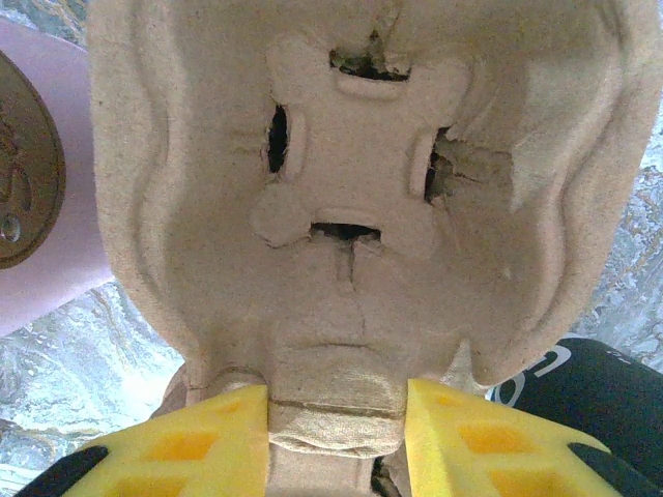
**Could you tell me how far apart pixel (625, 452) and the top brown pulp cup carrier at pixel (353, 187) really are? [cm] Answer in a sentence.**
I'd say 10.3 cm.

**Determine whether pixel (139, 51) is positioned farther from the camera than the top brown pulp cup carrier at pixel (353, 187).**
no

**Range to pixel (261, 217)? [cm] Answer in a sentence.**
I'd estimate 12.0 cm.

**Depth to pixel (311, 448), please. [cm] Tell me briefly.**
Looks like 9.2 cm.

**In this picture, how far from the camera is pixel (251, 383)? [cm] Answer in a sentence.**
That's 9.2 cm.

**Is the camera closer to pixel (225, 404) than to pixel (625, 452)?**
yes

